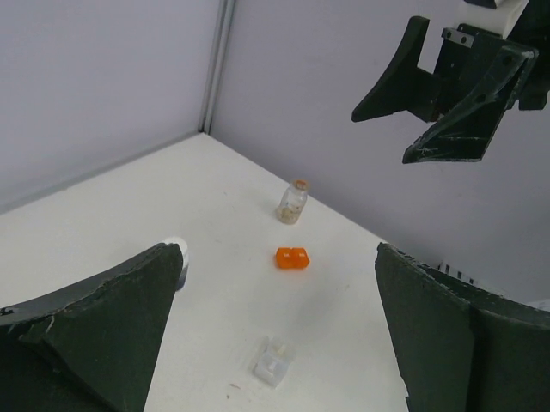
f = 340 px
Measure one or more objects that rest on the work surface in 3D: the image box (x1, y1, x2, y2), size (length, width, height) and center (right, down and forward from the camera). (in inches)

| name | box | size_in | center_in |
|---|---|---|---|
| orange plastic object | [276, 247, 310, 270] | [2.4, 1.2, 1.0] | [1.2, 4.1, 25.3] |

